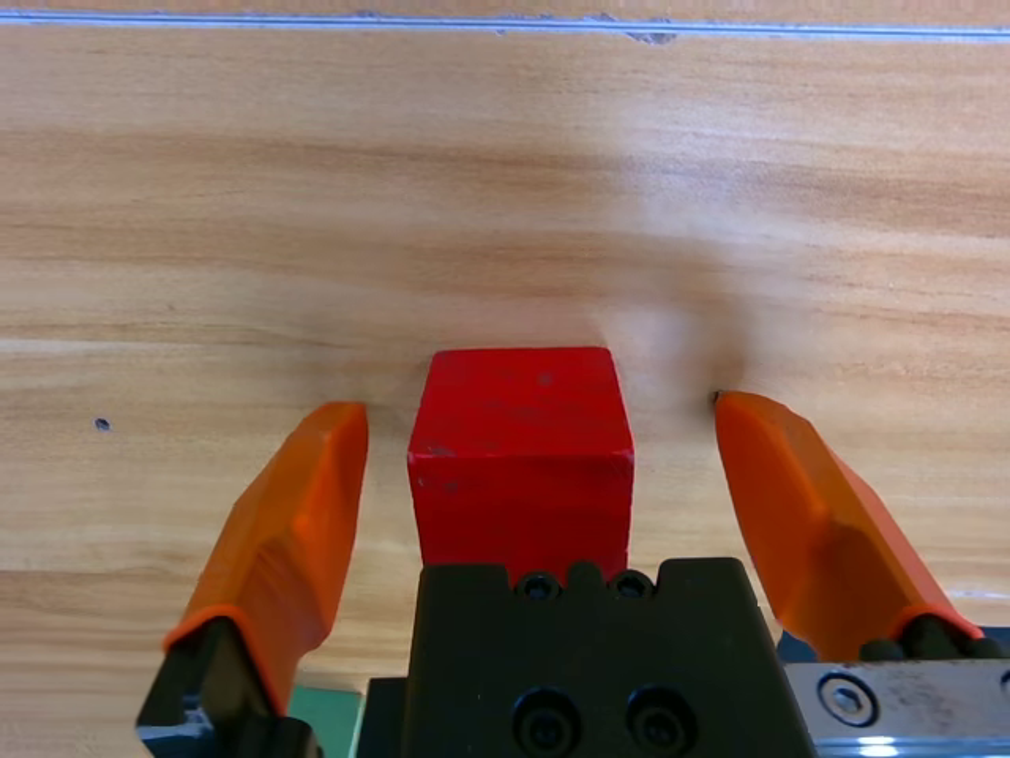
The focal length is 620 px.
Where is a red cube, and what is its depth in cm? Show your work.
Position in the image: (521, 450)
Endpoints: (407, 464), (633, 464)
Apparent size = 633 − 407 = 226 px
Real size ≈ 3.9 cm
Distance from the camera = focal length × real size ÷ apparent size = 620 × 3.9 ÷ 226 = 10.7 cm
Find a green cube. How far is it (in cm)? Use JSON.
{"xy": [327, 719], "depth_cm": 20.3}
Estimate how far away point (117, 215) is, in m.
0.129
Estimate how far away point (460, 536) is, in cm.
11.6
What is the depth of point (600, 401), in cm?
12.2
